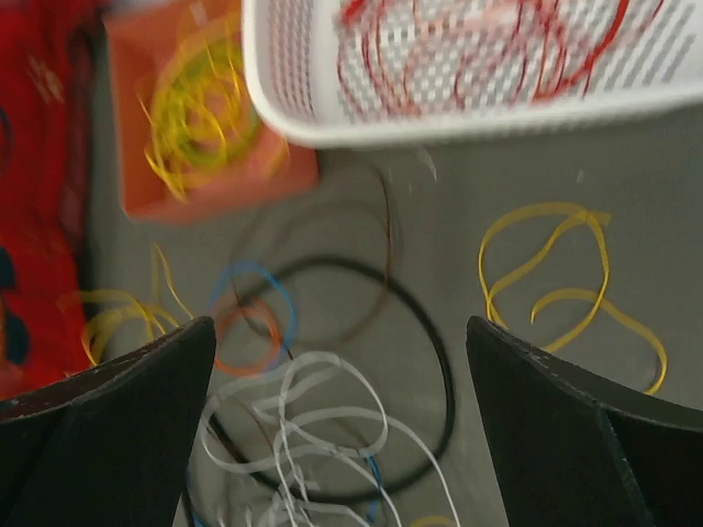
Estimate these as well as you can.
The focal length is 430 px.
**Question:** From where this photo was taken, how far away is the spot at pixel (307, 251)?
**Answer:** 15.6 in

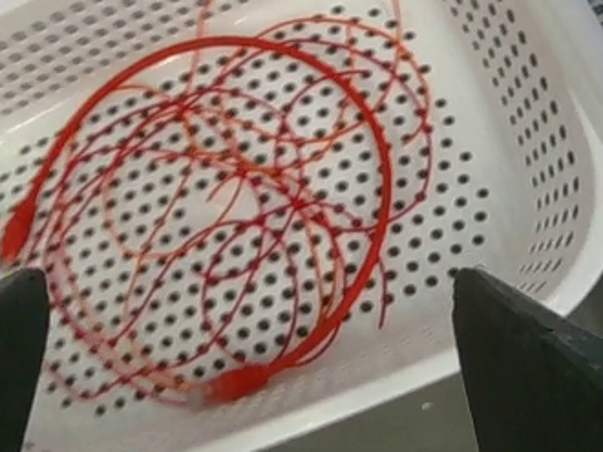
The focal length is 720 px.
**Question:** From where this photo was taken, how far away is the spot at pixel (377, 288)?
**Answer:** 14.7 in

